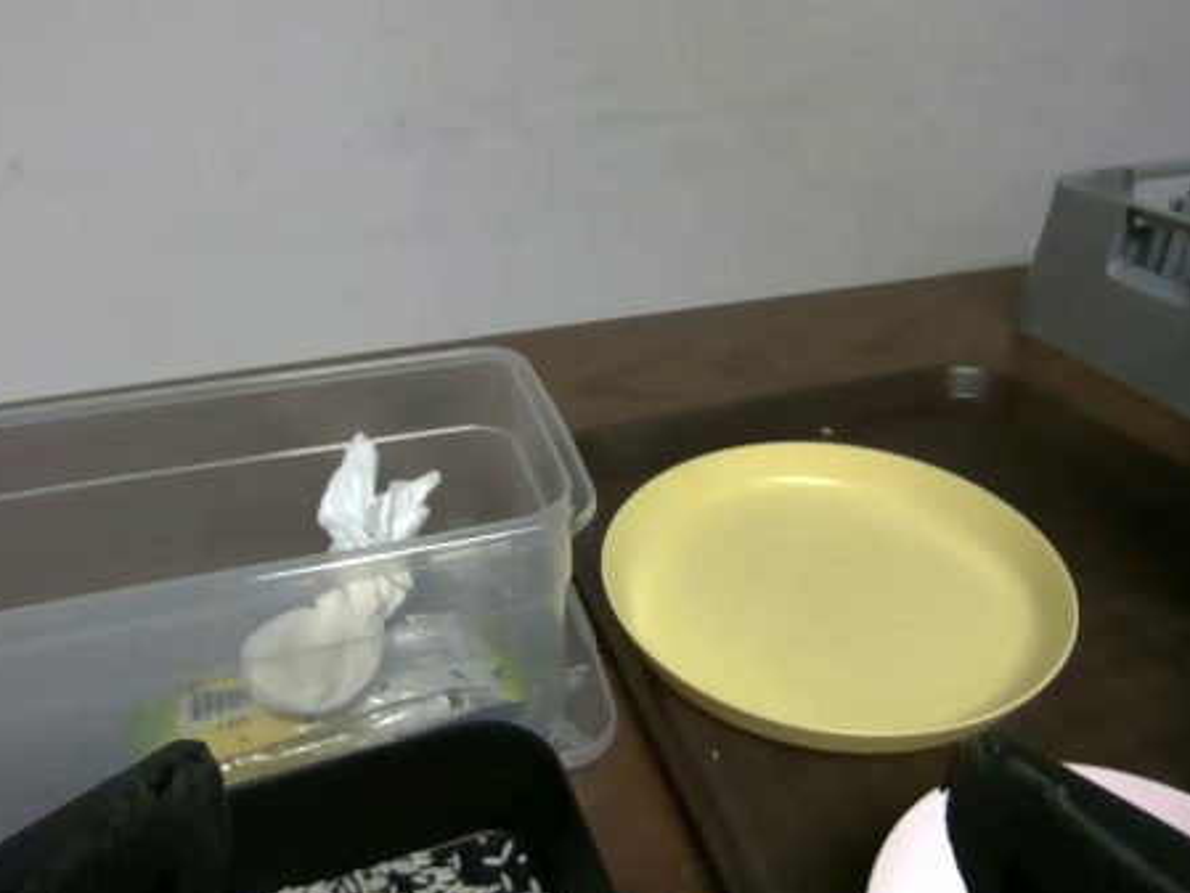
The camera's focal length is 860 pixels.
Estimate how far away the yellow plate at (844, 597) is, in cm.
33.2
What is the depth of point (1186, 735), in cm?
29.4
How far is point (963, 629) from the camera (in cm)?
33.8
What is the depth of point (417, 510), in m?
0.34
